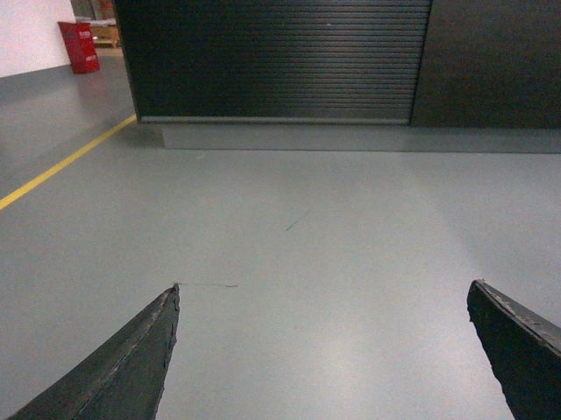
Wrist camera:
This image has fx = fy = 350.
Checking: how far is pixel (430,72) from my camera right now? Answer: ~1.57 meters
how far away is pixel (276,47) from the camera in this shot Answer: ~1.58 meters
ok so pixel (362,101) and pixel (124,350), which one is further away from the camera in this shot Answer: pixel (362,101)
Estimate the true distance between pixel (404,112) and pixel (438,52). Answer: ~0.28 meters
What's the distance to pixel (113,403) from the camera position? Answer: ~0.07 meters
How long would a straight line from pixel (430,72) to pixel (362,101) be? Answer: ~0.32 meters
